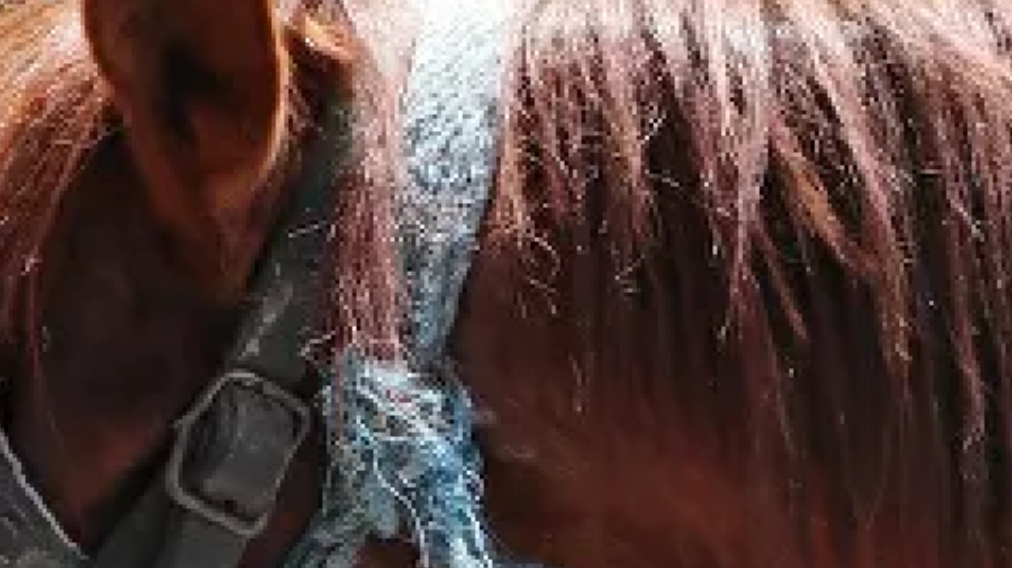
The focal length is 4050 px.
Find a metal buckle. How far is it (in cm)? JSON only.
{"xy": [234, 448], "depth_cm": 178.1}
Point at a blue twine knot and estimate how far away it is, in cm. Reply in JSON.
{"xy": [402, 450], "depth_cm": 176.9}
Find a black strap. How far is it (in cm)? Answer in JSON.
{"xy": [225, 488], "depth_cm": 178.2}
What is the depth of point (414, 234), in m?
1.787
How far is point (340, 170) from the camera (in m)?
1.788
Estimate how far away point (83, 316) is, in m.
1.797
